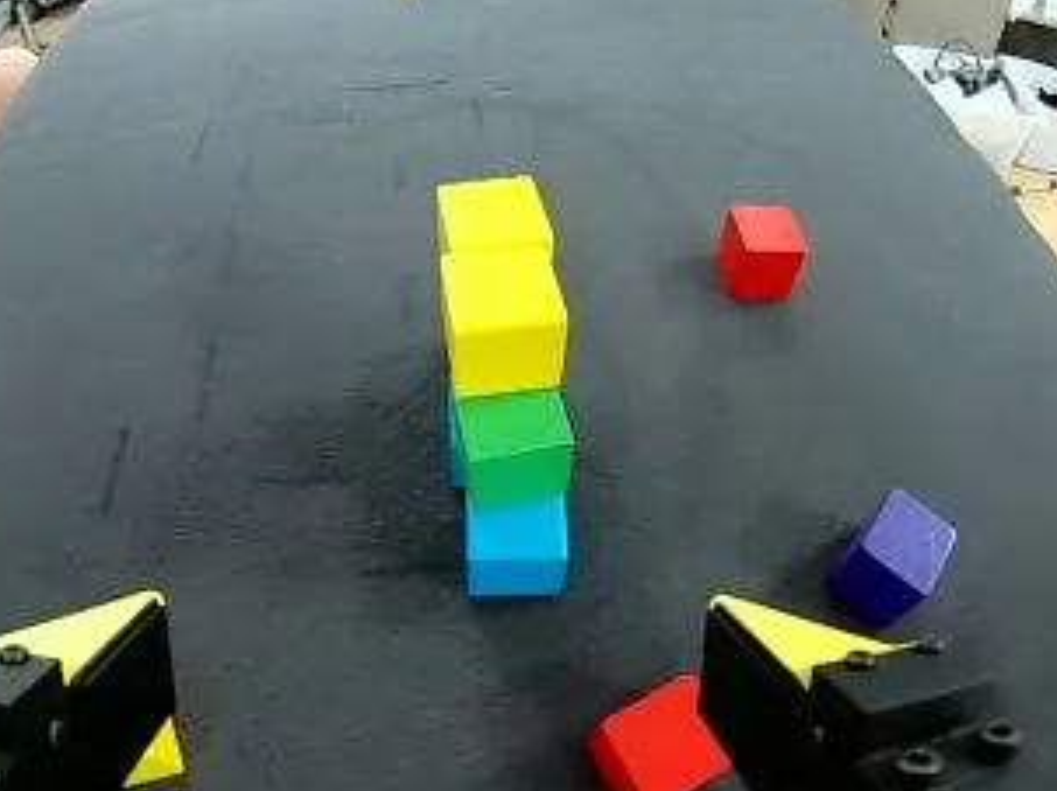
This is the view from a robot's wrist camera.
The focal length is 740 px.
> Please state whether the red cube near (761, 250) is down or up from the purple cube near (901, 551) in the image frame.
Up.
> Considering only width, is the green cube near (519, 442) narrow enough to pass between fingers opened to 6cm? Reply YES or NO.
YES.
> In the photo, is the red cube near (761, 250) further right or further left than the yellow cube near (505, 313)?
Right.
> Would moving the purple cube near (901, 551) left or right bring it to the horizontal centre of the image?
Left.
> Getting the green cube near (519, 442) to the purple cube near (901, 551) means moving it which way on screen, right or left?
Right.
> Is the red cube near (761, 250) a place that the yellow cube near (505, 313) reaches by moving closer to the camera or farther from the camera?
Farther.
